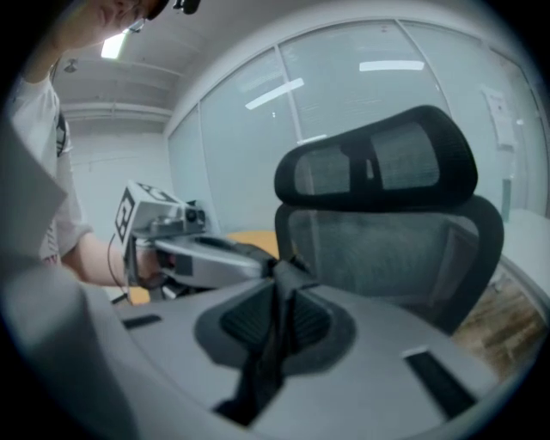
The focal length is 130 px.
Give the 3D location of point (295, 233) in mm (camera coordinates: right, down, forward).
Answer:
(56, 49, 390)

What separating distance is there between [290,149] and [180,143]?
161.3 centimetres

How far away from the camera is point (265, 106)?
790mm

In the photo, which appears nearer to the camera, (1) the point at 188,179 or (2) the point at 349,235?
(2) the point at 349,235

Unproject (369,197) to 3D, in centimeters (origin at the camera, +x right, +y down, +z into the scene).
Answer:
(16.5, -3.6, 20.2)

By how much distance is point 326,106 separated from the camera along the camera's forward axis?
0.63m

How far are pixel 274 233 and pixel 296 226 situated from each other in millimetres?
561

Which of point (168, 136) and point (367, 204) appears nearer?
point (367, 204)

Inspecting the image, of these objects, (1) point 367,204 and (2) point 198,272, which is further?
(1) point 367,204

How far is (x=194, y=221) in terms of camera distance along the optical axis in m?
0.16

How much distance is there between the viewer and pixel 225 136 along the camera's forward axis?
1.02 m

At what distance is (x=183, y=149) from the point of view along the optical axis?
1384 millimetres

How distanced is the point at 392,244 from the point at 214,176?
1.39m

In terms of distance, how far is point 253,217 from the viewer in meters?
1.10

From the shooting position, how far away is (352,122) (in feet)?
1.95

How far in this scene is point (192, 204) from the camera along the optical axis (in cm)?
140.3

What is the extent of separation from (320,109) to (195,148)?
1.36 metres
